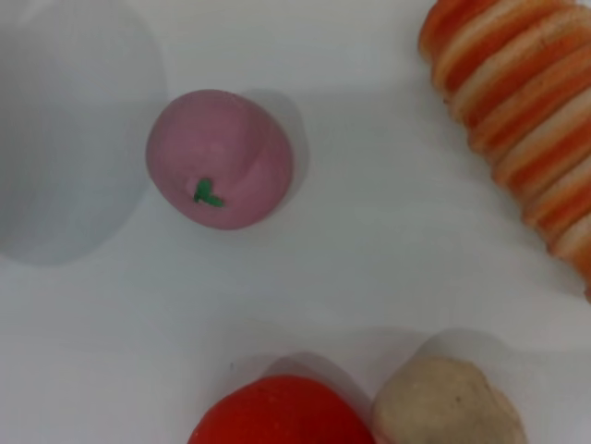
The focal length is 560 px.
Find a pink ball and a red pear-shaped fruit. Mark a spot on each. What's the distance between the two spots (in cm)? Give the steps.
Pink ball: at (220, 160), depth ≈ 23.3 cm
Red pear-shaped fruit: at (282, 419), depth ≈ 21.3 cm
Gap across the image ≈ 10.4 cm
Depth gap = 23.3 - 21.3 = 2.0 cm
Total distance = √(gap across the image² + depth gap²) = √(10.4² + 2.0²) = 10.6 cm
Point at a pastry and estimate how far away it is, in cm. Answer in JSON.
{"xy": [450, 405], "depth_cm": 19.5}
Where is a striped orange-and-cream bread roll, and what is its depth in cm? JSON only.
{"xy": [517, 103], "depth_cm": 19.9}
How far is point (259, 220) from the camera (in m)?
0.260
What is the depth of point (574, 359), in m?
0.216
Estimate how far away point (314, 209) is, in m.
0.263
